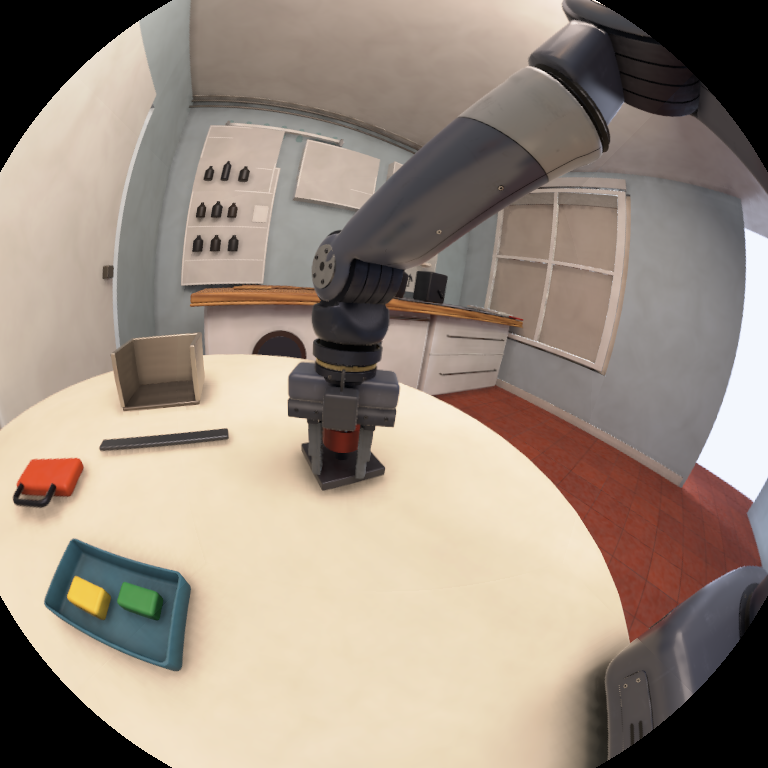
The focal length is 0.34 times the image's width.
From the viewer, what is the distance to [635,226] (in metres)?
1.461

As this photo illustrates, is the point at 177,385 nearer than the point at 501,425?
Yes

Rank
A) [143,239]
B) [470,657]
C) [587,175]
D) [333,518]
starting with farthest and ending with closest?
1. [587,175]
2. [143,239]
3. [333,518]
4. [470,657]

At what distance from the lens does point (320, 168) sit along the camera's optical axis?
1.987m

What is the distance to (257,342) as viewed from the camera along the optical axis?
1.561 m

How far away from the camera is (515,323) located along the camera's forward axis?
2810mm

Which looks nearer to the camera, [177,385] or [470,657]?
[470,657]

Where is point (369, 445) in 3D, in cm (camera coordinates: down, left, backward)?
(6.9, 1.6, -29.2)

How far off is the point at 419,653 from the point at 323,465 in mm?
247

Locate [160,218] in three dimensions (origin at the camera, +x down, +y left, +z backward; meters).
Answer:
(-1.545, 2.087, -1.481)

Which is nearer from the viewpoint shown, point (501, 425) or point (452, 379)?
point (501, 425)

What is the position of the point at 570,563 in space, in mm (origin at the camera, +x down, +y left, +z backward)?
(213, -221, -206)

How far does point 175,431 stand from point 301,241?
2585 millimetres

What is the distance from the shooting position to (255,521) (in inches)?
9.31

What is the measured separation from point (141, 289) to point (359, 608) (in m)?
2.504

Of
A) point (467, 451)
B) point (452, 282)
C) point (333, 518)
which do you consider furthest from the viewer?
point (452, 282)

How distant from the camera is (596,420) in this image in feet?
7.214

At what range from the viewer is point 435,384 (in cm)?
261.0

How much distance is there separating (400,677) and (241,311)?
1749 mm

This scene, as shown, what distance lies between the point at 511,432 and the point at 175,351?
2.372 meters

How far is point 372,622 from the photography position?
0.513ft

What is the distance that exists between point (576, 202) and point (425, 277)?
216.0cm

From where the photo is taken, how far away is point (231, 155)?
149.4 centimetres
